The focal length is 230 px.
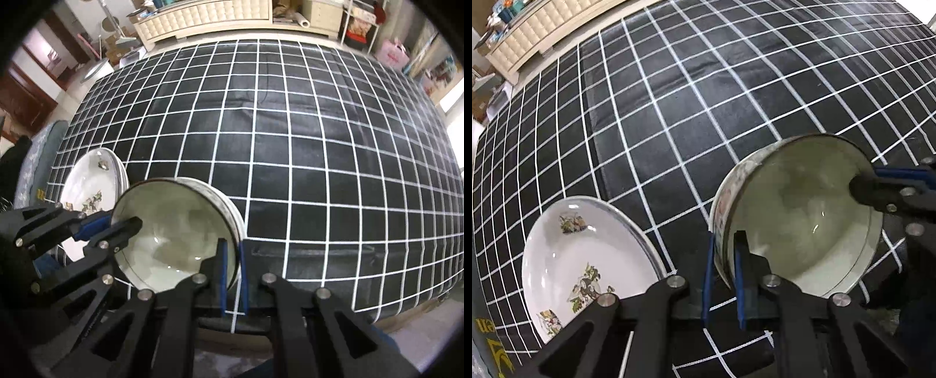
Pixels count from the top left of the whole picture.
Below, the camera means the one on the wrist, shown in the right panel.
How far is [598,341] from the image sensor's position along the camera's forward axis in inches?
1.97

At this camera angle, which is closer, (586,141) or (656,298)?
(656,298)

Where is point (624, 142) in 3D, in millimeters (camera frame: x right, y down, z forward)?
(-91, -51, 244)

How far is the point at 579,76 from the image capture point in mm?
295

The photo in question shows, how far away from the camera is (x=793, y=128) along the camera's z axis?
21.7 cm

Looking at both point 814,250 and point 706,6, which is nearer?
point 814,250

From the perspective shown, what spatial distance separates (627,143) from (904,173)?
0.829 ft

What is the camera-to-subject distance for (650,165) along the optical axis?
23.1 centimetres

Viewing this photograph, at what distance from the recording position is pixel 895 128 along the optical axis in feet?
0.645

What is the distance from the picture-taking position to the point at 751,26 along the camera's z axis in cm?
26.8

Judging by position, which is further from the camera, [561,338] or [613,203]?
[613,203]

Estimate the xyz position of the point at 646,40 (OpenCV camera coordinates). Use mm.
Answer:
(-96, -230, 292)

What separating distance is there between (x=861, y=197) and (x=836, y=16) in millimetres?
368

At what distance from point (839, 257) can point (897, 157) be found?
165 mm

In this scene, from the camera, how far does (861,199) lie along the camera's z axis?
0.349ft

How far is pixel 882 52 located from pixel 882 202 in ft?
1.080

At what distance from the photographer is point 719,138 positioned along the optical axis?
0.227 m

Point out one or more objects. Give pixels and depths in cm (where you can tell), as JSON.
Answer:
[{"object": "floral-patterned bowl", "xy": [797, 210], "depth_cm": 13.5}, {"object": "cream sideboard", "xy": [571, 2]}]
